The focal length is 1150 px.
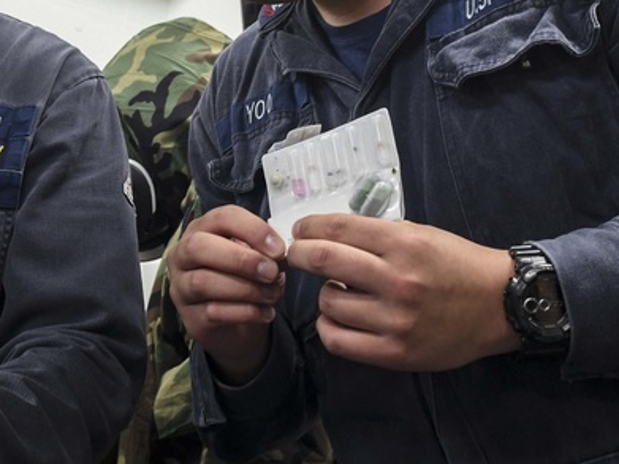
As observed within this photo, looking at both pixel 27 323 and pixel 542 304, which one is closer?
pixel 542 304

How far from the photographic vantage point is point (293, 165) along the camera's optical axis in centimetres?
116

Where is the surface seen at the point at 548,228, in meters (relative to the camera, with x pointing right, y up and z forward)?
(0.21, 0.00, 1.07)

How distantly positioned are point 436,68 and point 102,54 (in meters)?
4.23

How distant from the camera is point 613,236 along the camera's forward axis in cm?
98

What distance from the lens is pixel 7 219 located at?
137cm

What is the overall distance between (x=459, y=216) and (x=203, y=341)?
11.7 inches

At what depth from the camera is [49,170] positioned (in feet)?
4.53

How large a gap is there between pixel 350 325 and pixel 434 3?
369 mm

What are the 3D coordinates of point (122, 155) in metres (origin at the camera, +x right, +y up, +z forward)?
(-0.24, 0.10, 1.46)

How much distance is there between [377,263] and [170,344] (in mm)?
1013

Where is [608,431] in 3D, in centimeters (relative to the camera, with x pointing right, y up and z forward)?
(25, -17, 103)

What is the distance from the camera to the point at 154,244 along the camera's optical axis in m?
2.23

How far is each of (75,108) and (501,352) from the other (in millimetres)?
687

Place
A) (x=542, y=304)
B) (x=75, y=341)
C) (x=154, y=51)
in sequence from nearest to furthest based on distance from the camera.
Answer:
1. (x=542, y=304)
2. (x=75, y=341)
3. (x=154, y=51)

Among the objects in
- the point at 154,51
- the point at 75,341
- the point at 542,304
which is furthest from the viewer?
the point at 154,51

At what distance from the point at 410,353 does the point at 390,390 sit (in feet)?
0.63

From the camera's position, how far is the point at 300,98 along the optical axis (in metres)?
1.27

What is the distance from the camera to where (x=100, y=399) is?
1277 millimetres

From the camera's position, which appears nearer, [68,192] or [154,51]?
[68,192]

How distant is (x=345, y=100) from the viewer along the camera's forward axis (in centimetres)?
122

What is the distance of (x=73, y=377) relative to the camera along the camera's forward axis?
125 centimetres

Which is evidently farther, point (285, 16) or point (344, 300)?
point (285, 16)
